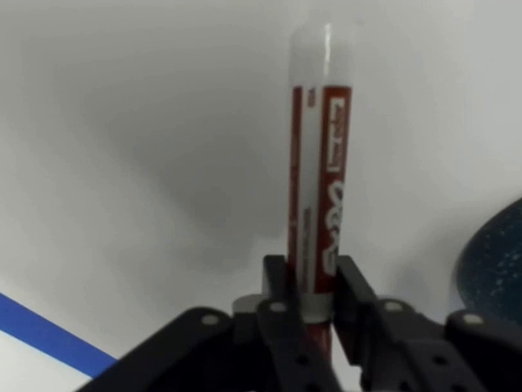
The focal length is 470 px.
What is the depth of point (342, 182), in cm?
14.3
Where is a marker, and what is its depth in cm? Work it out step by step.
Position in the image: (323, 43)
Endpoints: (289, 176), (343, 180)
Span in pixels = sqrt((343 - 289)^2 + (180 - 176)^2) = 54 px
Real span ≈ 1.6 cm
Depth = focal length * real span / span in pixels = 470 * 1.6 / 54 = 13.9 cm
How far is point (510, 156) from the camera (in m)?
0.180
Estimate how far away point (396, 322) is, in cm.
12.0
